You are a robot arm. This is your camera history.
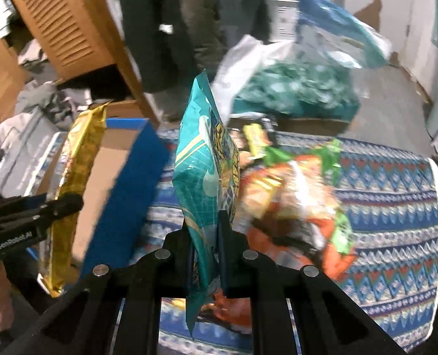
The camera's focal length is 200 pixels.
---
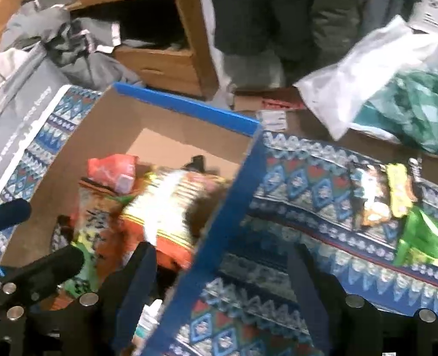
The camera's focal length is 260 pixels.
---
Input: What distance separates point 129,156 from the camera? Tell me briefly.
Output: 12.7 inches from the camera.
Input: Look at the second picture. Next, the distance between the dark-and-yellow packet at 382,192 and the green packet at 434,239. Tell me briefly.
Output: Roughly 3.5 inches in a straight line.
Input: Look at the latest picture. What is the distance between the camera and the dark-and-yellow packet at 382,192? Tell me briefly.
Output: Roughly 10.6 inches from the viewpoint.
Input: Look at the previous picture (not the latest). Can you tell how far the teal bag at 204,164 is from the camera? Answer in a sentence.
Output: The teal bag at 204,164 sits about 3.9 inches away.
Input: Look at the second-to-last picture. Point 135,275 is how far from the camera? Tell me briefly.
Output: 2.6 inches or so.
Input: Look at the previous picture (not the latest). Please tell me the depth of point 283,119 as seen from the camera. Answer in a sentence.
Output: It's about 18.6 inches away.
